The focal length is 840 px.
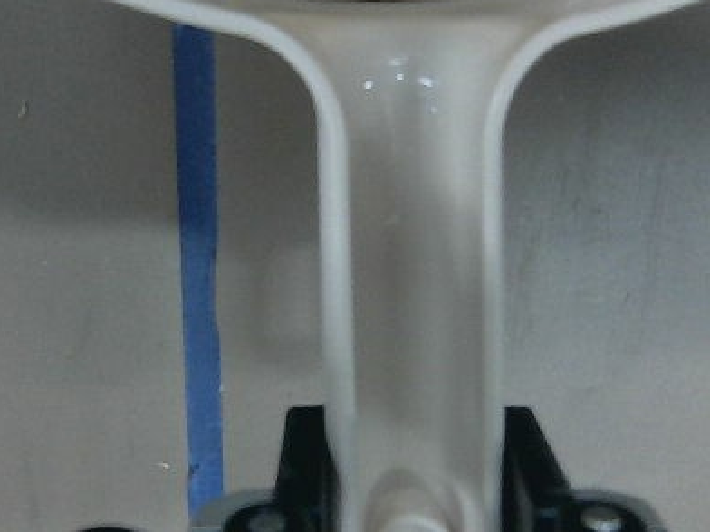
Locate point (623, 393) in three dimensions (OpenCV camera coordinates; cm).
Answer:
(8.1, 3.8, 25.2)

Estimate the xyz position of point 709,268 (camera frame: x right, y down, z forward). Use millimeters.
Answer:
(103, 1, 246)

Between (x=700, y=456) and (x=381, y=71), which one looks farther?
(x=700, y=456)

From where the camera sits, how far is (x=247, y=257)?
226mm

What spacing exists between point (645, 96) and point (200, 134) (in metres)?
0.121

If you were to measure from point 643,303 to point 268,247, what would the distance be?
4.35 inches

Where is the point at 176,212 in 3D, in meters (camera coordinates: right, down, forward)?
(-0.047, -0.014, 0.220)

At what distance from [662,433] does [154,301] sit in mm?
157

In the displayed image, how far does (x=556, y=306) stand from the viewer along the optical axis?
242 millimetres

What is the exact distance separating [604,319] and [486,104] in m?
0.124

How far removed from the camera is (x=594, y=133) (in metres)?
0.231

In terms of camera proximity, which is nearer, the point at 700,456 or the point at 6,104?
the point at 6,104

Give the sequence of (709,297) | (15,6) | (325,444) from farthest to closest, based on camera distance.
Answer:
(709,297) > (15,6) > (325,444)

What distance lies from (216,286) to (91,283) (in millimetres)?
33

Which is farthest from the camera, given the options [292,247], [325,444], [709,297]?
[709,297]

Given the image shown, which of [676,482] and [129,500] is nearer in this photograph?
[129,500]

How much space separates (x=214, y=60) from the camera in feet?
0.694

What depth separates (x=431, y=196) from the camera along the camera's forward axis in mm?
146

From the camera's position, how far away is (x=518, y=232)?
0.770 ft

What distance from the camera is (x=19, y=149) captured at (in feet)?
0.690

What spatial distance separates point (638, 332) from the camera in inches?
9.75

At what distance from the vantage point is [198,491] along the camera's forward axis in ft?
0.796
